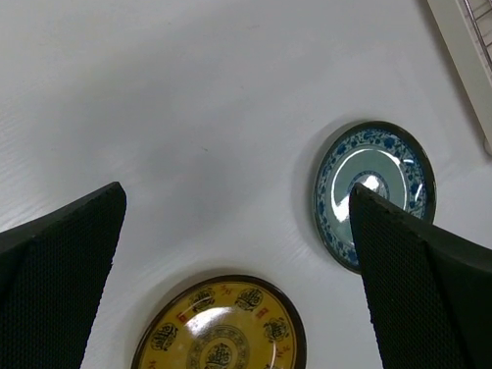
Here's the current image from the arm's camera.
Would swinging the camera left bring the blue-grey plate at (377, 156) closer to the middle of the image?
No.

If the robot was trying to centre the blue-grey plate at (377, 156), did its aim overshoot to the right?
No.

